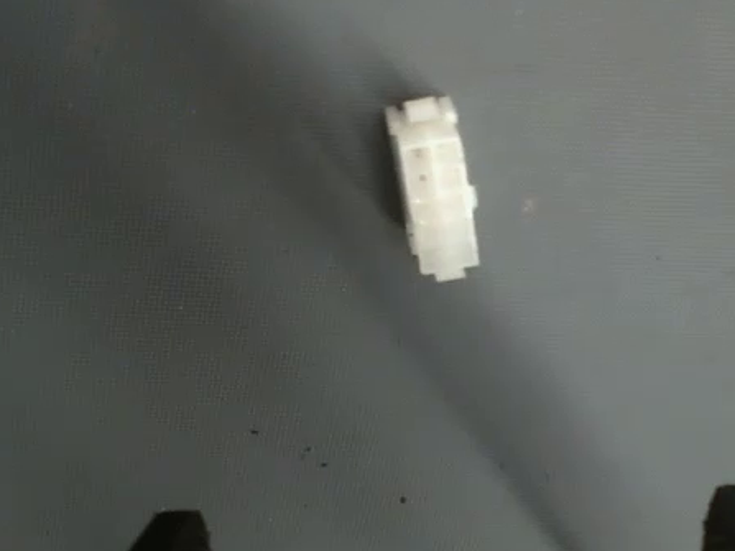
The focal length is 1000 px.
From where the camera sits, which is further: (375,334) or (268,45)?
(375,334)

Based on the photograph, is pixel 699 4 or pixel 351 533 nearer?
pixel 699 4

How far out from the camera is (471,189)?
16.7cm

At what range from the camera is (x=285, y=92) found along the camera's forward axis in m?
0.178

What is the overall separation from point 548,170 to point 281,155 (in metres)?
0.049

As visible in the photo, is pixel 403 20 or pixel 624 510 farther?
pixel 624 510

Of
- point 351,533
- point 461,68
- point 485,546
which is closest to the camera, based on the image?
point 485,546

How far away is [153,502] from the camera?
208mm

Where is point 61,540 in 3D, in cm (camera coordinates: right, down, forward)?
(-6.4, 5.5, 21.1)

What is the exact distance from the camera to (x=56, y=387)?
7.79 inches

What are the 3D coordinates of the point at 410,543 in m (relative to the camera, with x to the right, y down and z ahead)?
(0.006, 0.040, 0.147)

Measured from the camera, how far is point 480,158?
0.184 metres

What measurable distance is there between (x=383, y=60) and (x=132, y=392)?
8.1cm

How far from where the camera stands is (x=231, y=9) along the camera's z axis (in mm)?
173

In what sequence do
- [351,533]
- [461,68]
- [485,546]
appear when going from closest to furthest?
[485,546] → [461,68] → [351,533]

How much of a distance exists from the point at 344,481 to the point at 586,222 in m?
0.073

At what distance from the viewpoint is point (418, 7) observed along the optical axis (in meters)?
0.173

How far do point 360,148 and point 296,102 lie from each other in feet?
0.046

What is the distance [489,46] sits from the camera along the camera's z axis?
6.93 inches

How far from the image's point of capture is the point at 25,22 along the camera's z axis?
17.2cm

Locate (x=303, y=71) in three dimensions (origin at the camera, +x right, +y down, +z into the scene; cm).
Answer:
(-1.1, -3.6, 17.7)

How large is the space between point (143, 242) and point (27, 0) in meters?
0.045

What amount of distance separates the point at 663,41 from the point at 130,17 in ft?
0.303
